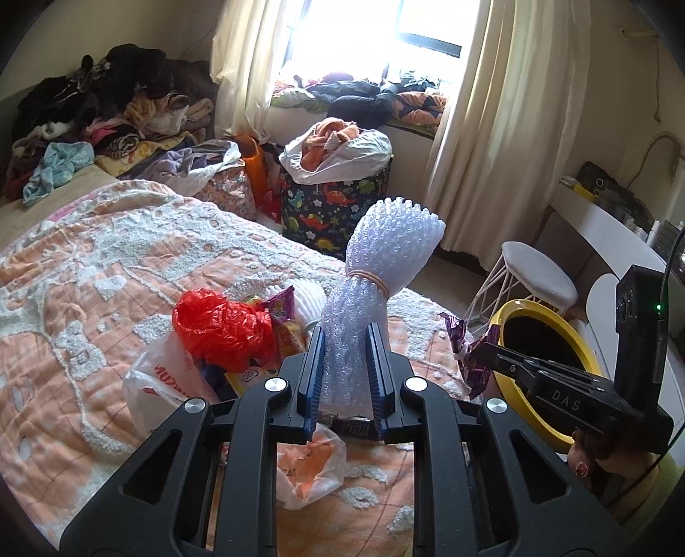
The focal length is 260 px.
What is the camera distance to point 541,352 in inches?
14.61

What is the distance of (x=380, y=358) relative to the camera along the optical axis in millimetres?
92

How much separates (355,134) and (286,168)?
1.124 ft

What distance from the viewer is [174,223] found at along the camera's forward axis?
15.54 inches

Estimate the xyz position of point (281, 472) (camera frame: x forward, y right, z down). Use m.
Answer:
(0.117, -0.035, 0.115)

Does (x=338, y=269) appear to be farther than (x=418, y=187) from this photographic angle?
No

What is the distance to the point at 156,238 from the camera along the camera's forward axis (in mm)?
342

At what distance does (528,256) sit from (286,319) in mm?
926

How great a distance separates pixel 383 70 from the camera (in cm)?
163.9

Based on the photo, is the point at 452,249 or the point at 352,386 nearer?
the point at 352,386

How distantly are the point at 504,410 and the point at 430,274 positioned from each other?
4.457 ft

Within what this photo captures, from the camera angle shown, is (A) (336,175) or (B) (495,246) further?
(B) (495,246)

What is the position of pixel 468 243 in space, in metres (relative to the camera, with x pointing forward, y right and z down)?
(1.331, 0.694, -0.165)

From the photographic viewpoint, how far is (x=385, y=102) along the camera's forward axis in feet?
3.77

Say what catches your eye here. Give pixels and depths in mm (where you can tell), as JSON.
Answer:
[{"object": "bed", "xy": [86, 274]}, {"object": "white plastic bag", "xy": [156, 384], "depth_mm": 133}, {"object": "rubber band", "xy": [371, 277]}, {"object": "purple wrapper", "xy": [465, 354], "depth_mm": 196}, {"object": "yellow bin", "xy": [512, 307], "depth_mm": 351}, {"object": "crumpled red bag", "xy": [223, 328], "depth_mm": 160}]

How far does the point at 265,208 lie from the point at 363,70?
1.40 metres

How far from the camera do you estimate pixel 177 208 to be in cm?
43.5

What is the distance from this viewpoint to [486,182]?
1.10m
